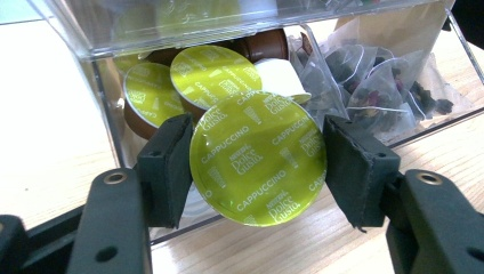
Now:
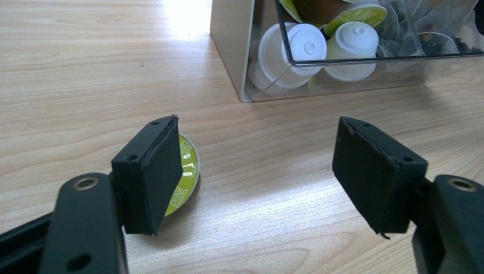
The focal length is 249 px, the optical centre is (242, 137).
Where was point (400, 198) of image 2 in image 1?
on the gripper
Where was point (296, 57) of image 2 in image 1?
hidden
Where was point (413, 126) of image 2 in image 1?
hidden
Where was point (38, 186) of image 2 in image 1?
out of view
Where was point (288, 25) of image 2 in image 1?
hidden
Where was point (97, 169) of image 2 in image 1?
out of view
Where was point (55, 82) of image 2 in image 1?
out of view
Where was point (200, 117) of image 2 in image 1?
hidden
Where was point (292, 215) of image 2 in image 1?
out of view
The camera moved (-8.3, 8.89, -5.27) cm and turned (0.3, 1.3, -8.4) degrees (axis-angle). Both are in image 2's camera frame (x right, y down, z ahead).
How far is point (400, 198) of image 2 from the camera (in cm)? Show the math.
Same point in image 1: it moves with the camera, so can't triangulate
Estimated depth ≈ 7.5 cm
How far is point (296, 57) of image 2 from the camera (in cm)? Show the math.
Same point in image 1: hidden, so can't triangulate
Estimated depth ≈ 18.0 cm
